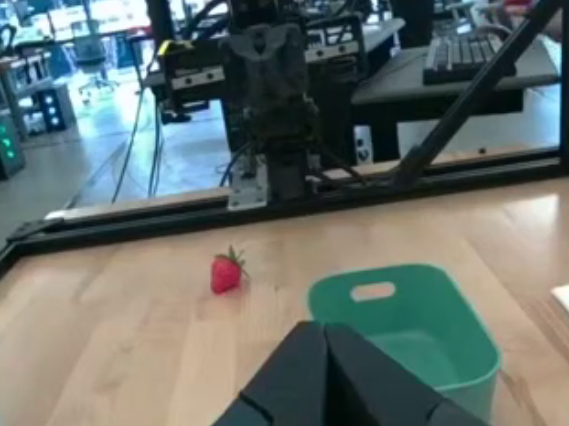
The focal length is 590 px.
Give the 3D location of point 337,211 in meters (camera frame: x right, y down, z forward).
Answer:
(0.066, -0.001, 0.750)

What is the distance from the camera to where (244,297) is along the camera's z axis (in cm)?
57.0

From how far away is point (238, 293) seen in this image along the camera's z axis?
0.580m

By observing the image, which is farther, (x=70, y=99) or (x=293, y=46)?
(x=70, y=99)

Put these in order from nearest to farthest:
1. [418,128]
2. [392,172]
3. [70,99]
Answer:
[392,172], [418,128], [70,99]

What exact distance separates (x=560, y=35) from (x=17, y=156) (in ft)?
15.820

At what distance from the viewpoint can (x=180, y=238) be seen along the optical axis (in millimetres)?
745

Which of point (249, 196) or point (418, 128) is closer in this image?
point (249, 196)

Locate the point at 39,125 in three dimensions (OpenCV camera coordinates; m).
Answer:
(-2.217, -0.789, 5.359)

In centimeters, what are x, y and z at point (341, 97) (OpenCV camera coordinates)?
(10.3, -20.9, 110.1)

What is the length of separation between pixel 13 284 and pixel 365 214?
425 millimetres

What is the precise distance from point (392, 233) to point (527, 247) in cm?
14.4

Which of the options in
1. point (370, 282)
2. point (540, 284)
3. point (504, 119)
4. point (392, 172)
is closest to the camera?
point (370, 282)

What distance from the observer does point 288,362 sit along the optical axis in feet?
0.281

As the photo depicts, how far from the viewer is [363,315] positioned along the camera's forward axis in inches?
17.79

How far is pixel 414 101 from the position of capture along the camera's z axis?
107.4cm

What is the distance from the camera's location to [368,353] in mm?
89

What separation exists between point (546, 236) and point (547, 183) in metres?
0.167

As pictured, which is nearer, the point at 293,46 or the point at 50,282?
the point at 293,46

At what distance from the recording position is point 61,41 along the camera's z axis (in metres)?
4.911

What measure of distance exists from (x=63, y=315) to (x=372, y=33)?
0.966 meters

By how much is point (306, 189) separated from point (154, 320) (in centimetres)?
29.6

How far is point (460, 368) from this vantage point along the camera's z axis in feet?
1.295
